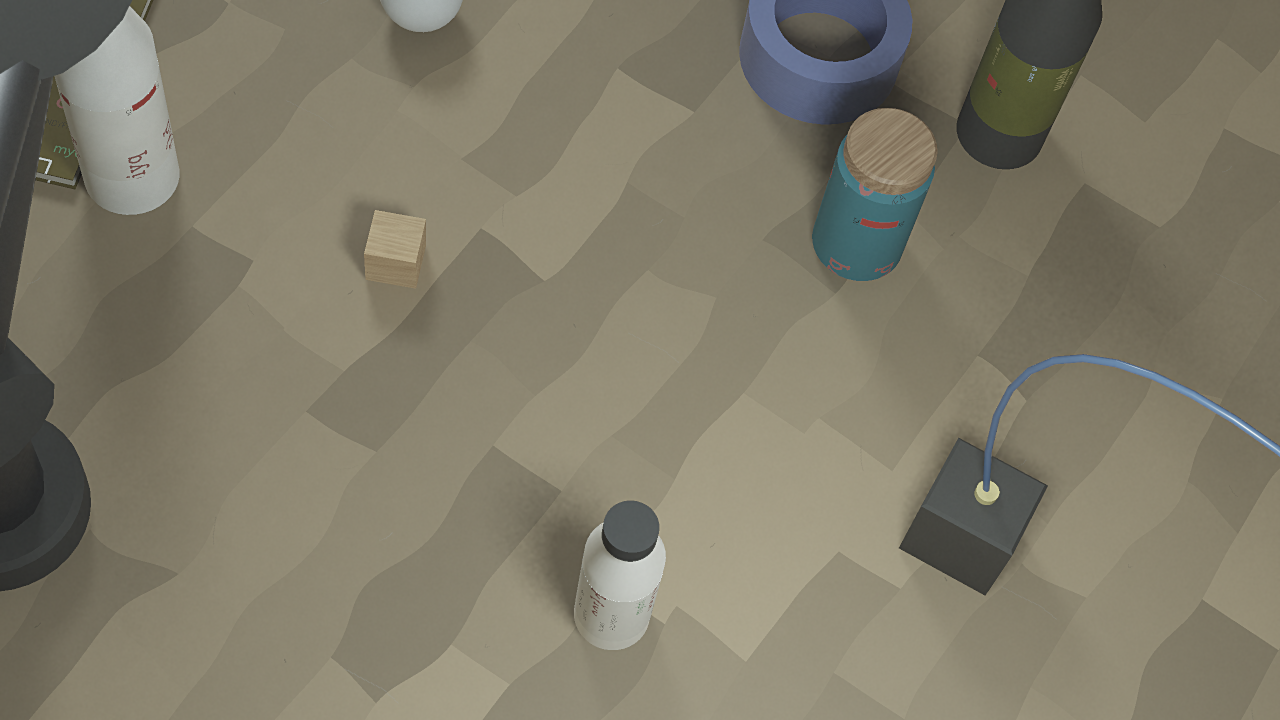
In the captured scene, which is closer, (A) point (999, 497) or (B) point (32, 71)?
(B) point (32, 71)

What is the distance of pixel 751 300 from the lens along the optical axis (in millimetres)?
1309

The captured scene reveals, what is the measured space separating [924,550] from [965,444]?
2.81 inches

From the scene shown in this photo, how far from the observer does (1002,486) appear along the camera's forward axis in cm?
118.8

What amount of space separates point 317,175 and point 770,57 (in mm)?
305

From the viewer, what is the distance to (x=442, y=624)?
1.190m

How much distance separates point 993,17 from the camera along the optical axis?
4.698ft

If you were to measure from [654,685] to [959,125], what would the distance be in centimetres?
44.7

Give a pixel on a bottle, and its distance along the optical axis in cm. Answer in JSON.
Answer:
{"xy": [620, 577], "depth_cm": 110.2}

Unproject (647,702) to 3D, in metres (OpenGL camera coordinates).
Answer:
(0.004, -0.198, -1.180)

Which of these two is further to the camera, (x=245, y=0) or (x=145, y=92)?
(x=245, y=0)

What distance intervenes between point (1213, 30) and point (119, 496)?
0.813 metres

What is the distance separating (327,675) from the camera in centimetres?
117.0

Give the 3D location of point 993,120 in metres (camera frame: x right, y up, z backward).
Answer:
(0.230, 0.156, -1.333)

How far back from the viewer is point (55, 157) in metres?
1.298

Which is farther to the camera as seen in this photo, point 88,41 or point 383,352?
point 383,352

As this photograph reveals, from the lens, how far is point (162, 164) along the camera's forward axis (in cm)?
127.1

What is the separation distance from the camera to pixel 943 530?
1189mm
